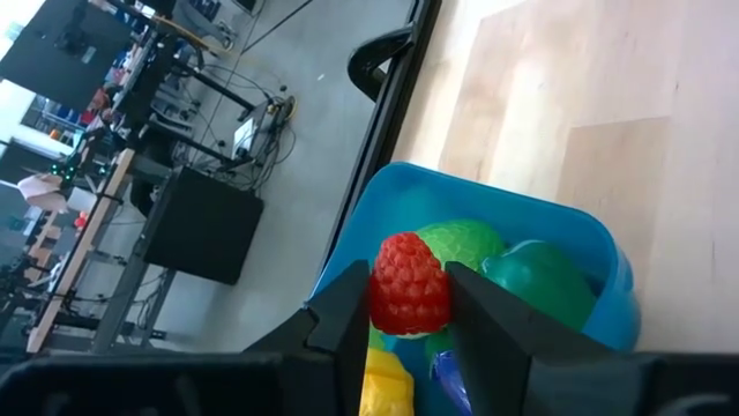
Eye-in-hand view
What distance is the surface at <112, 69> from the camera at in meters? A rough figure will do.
Around 2.4 m.
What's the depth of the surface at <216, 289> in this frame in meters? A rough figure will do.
Around 2.5 m.
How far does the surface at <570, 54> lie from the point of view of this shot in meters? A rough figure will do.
Around 0.2 m.
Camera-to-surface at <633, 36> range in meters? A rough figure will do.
Around 0.2 m.
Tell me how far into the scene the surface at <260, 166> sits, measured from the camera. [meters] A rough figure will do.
Around 2.8 m.
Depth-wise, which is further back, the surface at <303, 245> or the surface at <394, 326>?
The surface at <303, 245>.
